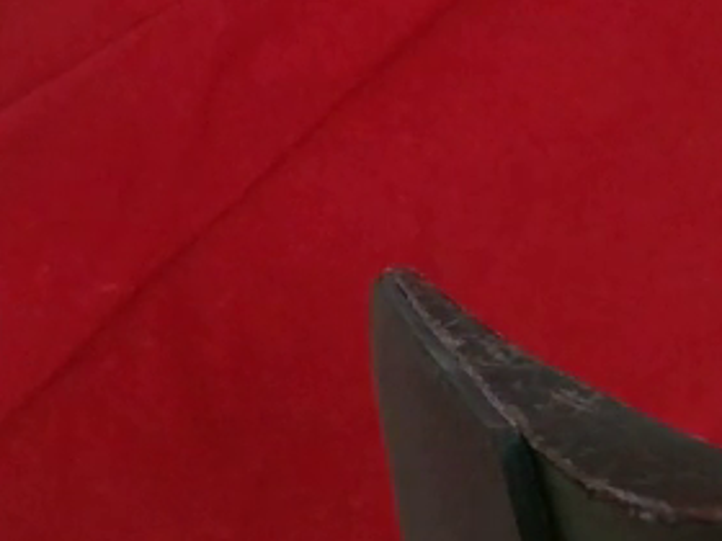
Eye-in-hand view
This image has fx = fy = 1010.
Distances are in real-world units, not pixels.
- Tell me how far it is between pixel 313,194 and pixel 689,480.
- It's about 258 millimetres.
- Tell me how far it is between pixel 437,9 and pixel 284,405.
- It's about 143 millimetres.
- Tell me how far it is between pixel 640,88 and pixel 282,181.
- It's about 133 millimetres.
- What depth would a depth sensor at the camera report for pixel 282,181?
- Depth: 325 millimetres.
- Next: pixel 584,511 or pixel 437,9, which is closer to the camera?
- That would be pixel 584,511.
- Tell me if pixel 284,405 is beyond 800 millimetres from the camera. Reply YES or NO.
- NO
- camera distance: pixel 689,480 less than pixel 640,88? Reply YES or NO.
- YES
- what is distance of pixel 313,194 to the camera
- Roughly 327 millimetres from the viewpoint.
